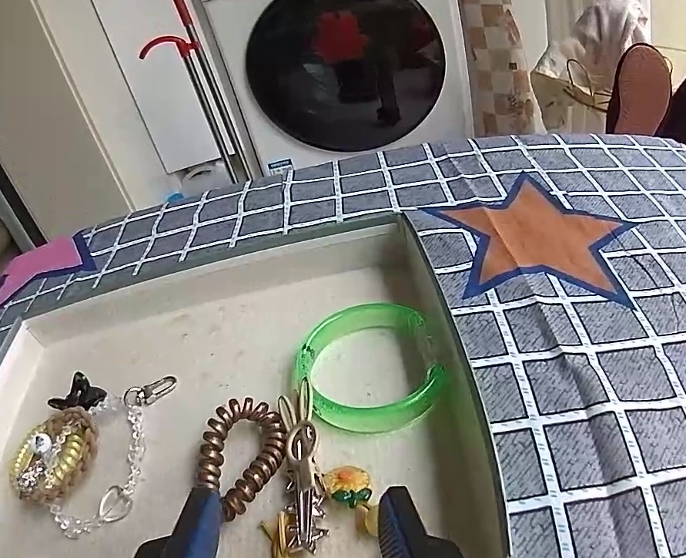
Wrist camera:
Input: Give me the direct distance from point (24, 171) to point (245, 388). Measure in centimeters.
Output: 99.8 cm
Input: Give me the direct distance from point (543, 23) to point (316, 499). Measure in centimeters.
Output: 141.3 cm
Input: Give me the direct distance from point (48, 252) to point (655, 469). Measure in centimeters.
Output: 55.7 cm
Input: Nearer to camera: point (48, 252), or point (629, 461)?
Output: point (629, 461)
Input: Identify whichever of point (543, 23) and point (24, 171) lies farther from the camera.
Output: point (543, 23)
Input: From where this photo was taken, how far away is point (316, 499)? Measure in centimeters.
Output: 17.6 cm
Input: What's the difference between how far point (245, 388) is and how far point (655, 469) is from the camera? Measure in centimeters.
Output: 7.8 cm
